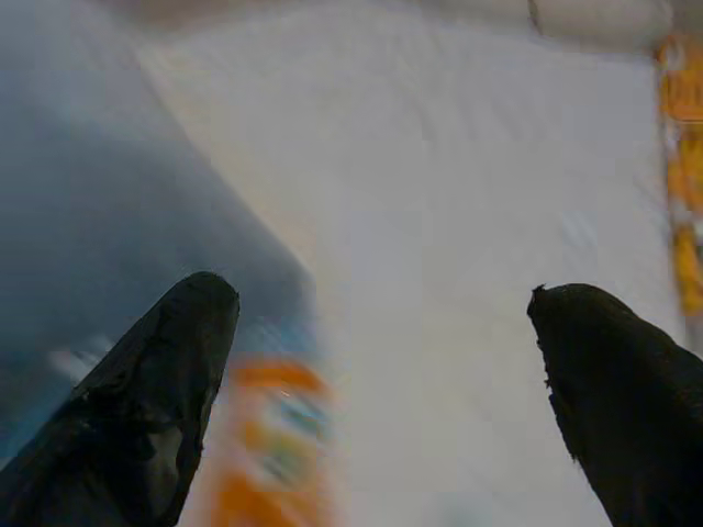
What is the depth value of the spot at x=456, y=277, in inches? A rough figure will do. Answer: 14 inches
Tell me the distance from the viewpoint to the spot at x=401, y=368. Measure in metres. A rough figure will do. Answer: 0.29 metres
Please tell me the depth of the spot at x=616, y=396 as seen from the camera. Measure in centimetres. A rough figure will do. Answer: 7 centimetres
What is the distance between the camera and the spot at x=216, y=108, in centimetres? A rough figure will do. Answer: 52 centimetres
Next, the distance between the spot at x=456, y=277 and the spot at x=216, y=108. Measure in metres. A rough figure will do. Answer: 0.35 metres
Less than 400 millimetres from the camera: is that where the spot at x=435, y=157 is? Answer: no
